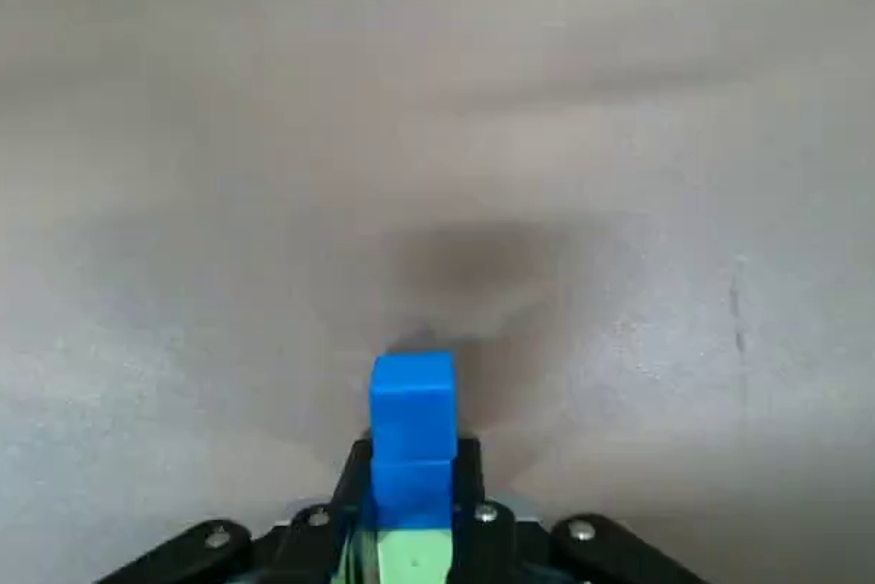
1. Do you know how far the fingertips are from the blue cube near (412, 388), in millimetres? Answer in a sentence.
From the fingertips, the distance to the blue cube near (412, 388) comes to 38 millimetres.
